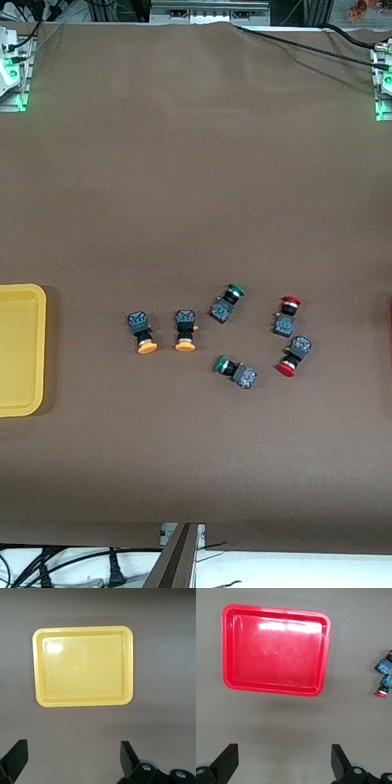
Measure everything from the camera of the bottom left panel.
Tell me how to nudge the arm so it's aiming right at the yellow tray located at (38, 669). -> left: 14.6 centimetres, up: 7.4 centimetres
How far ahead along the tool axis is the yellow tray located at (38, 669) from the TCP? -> approx. 38.5 centimetres
